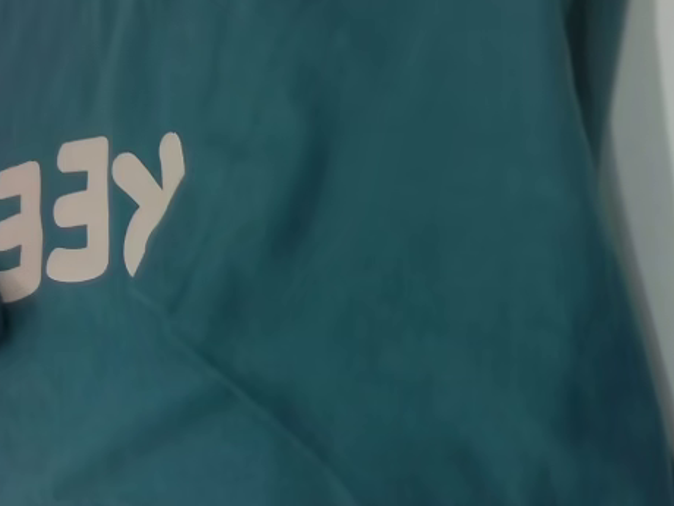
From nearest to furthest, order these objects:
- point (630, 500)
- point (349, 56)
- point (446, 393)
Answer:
point (630, 500)
point (446, 393)
point (349, 56)

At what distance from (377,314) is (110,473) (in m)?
0.12

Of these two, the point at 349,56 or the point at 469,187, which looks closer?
the point at 469,187

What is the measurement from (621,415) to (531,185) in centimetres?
6.2

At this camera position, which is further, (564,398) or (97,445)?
(97,445)

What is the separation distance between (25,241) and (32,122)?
0.05 meters

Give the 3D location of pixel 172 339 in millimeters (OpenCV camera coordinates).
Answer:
(-55, 29, 300)

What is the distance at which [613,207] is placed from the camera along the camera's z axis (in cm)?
21.5

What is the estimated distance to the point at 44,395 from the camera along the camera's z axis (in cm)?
33.9

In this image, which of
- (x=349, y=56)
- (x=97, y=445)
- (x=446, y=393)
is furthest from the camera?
(x=97, y=445)

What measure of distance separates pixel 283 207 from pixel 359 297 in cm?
4.2

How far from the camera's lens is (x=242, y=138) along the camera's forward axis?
292mm

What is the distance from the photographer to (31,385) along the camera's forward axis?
0.34 meters

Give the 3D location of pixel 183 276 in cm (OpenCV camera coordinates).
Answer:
(-5.1, 0.8, 30.1)

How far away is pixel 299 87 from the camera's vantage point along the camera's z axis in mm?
279

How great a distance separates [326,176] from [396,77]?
36 mm

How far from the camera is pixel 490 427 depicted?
0.22 metres

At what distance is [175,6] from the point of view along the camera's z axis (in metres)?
0.32

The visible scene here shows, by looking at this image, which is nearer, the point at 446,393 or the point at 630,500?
the point at 630,500

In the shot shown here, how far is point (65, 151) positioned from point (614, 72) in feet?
0.71

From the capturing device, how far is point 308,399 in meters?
0.26

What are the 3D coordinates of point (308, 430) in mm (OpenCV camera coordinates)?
(-8, 52, 259)

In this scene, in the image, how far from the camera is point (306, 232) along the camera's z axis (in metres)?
0.27
